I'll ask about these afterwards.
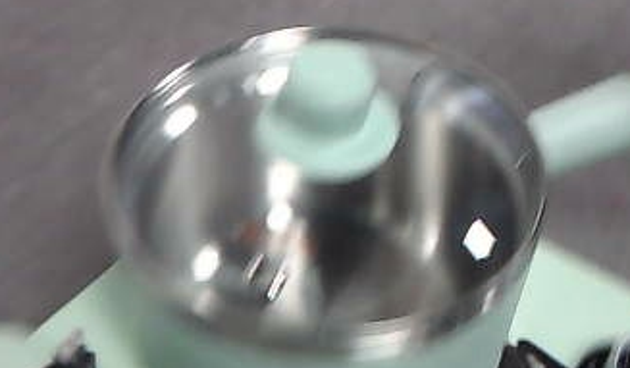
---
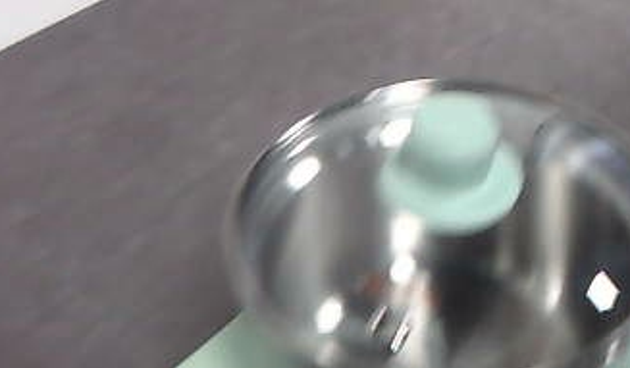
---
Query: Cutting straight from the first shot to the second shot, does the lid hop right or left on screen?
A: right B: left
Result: A
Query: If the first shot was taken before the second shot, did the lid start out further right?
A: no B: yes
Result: A
